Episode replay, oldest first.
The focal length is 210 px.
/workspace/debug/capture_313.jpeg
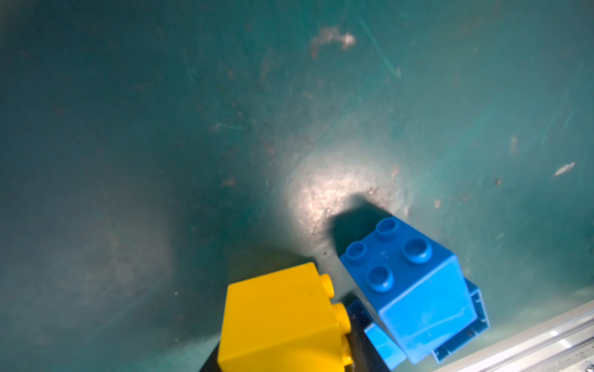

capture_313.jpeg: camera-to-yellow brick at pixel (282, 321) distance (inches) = 2.7
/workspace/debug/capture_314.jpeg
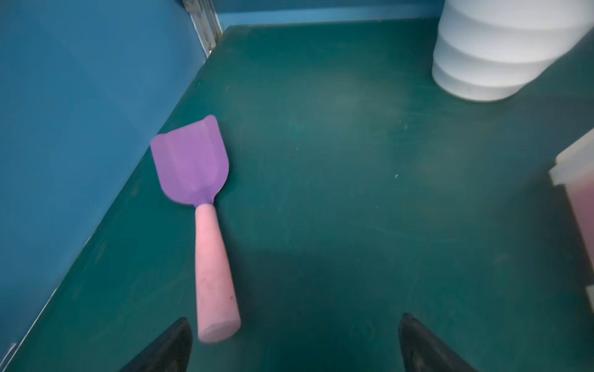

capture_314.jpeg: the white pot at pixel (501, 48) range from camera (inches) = 6.9
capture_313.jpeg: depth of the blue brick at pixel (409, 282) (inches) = 2.8
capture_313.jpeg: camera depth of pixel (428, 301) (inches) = 2.8
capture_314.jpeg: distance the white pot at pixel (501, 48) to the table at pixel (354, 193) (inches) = 6.5
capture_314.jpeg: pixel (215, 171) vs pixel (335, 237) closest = pixel (335, 237)
